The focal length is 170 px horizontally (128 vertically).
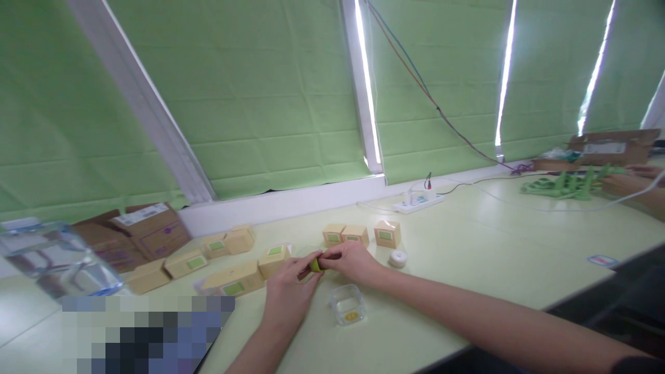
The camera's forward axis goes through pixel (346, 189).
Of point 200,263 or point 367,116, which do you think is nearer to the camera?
point 200,263

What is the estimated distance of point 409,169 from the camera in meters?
0.80

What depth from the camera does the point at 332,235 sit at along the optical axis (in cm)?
42.9

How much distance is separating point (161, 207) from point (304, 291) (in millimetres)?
663

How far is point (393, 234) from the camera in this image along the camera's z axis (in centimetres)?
39.7

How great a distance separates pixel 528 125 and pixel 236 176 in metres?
1.55

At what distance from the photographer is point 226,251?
0.49 m

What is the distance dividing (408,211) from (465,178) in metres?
0.48

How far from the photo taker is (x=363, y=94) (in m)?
0.73

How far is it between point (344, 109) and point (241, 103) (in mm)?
410

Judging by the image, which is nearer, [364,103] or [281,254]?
[281,254]

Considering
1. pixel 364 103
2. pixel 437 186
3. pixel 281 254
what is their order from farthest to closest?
pixel 364 103 → pixel 437 186 → pixel 281 254

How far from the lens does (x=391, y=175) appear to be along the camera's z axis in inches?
31.16

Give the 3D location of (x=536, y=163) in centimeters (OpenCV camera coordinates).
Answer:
(111.5, -20.5, 99.5)

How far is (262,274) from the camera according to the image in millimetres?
359

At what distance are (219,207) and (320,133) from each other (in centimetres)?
60.8

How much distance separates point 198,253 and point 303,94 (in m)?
0.81

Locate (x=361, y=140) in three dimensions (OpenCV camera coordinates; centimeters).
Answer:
(7.0, -31.1, 82.0)

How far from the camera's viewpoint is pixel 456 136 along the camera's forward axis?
2.776 ft

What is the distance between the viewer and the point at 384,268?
0.921 feet

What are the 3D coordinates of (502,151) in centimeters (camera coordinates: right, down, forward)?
(92.0, -29.5, 100.1)

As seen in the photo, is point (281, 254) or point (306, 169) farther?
point (306, 169)

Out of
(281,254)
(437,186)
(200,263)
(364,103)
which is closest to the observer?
(281,254)
